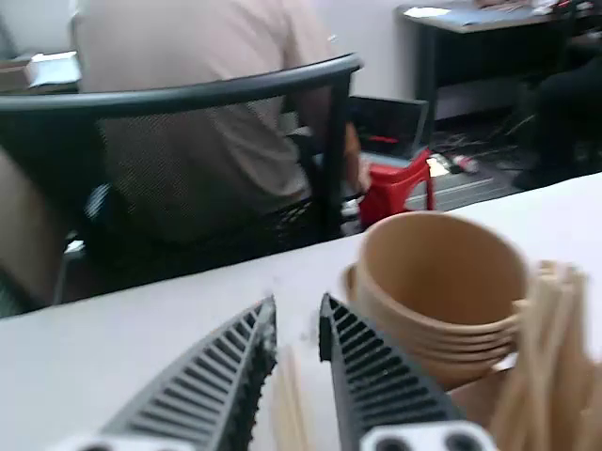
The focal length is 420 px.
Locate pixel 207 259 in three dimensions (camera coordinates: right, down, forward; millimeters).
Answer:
(-159, 55, 708)

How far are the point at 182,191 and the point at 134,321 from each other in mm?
230

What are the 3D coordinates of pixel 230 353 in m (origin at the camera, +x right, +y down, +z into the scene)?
(-0.017, 0.030, 0.100)

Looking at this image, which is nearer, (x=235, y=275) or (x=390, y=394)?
(x=390, y=394)

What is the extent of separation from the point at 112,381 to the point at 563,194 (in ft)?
2.039

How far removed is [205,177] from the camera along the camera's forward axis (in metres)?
0.621

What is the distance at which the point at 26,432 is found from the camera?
35.6 centimetres

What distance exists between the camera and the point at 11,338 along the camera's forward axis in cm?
45.4

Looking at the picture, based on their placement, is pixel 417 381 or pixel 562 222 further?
pixel 562 222

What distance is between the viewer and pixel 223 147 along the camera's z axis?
59.5cm

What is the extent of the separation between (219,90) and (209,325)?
269 millimetres

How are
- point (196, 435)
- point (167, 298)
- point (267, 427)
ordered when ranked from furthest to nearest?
1. point (167, 298)
2. point (267, 427)
3. point (196, 435)

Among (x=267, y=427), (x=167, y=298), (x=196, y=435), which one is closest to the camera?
(x=196, y=435)

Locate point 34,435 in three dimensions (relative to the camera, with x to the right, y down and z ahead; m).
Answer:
(-0.224, 0.174, 0.353)

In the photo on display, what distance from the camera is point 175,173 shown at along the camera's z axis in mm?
606

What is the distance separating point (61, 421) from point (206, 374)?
13.93 inches

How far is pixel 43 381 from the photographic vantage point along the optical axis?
0.402 m

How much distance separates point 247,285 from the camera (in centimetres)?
48.9

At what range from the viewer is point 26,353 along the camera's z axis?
434 millimetres

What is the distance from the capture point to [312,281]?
1.586 ft

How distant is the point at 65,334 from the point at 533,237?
1.824 ft

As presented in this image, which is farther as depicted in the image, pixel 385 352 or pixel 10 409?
pixel 10 409
